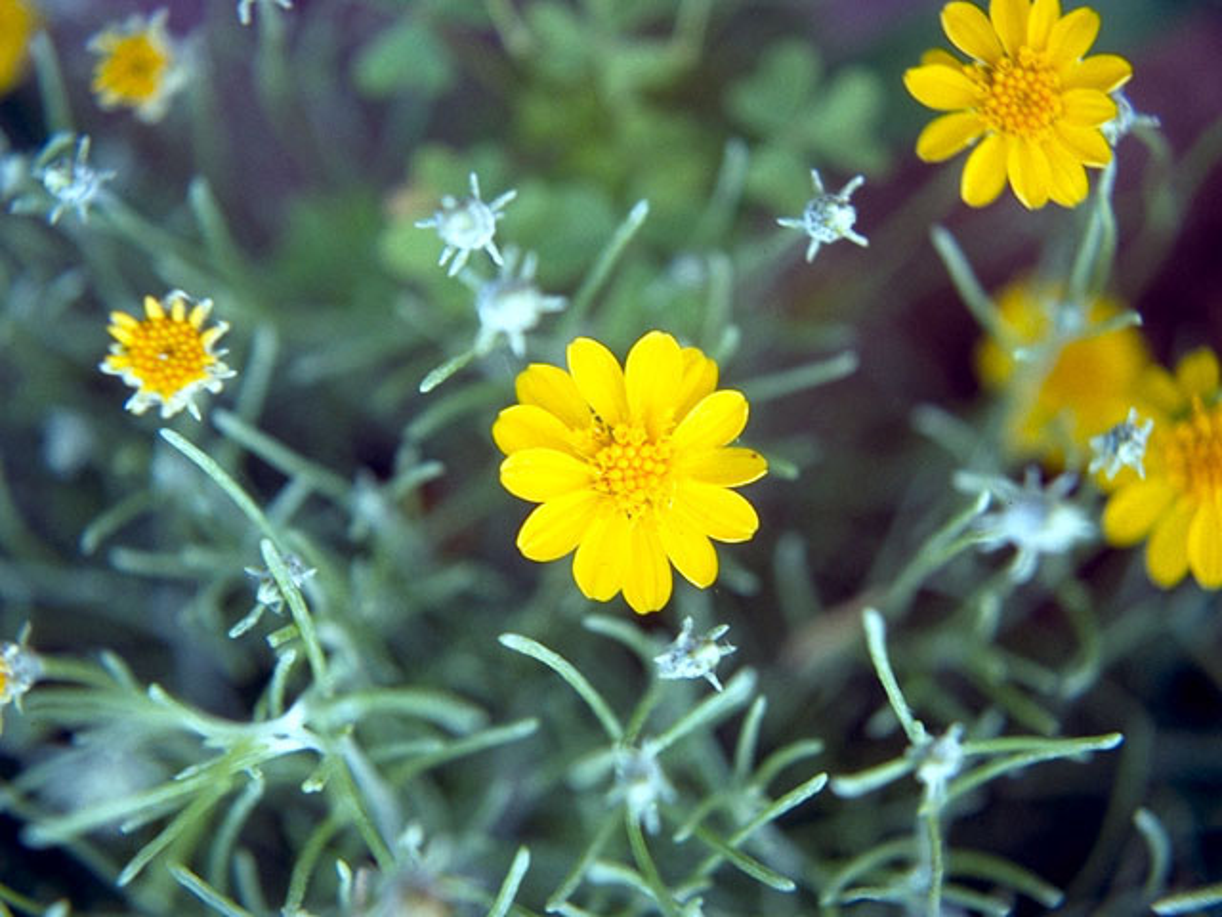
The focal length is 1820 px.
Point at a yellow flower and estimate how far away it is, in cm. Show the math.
Position in the image: (629, 467)
Opposite edges: (569, 344), (701, 587)
Size in pixels = √((701 − 569)² + (587 − 344)²) = 277 px
Actual size ≈ 1.7 cm
Distance = focal length × actual size ÷ size in pixels = 1820 × 1.7 ÷ 277 = 11.2 cm
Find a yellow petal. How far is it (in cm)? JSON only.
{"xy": [653, 381], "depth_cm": 11.3}
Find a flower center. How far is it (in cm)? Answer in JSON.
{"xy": [632, 469], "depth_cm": 11.4}
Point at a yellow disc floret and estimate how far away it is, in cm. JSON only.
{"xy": [167, 354], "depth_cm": 11.5}
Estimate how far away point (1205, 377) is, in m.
0.130
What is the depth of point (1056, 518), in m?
0.122
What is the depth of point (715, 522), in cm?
11.3
